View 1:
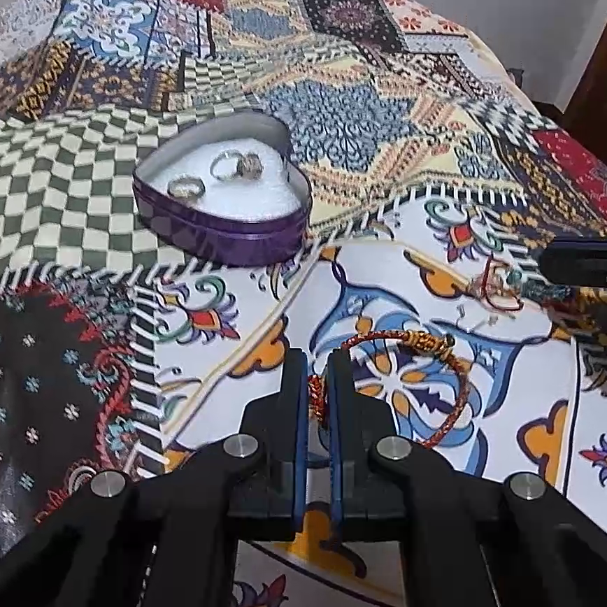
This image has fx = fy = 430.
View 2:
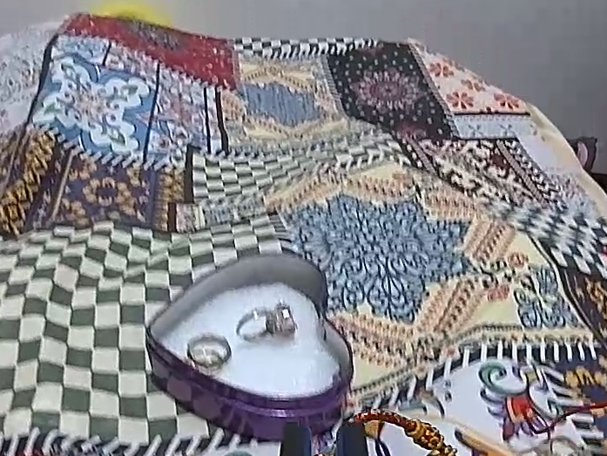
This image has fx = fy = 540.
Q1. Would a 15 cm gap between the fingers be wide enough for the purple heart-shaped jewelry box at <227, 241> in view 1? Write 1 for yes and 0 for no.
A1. 1

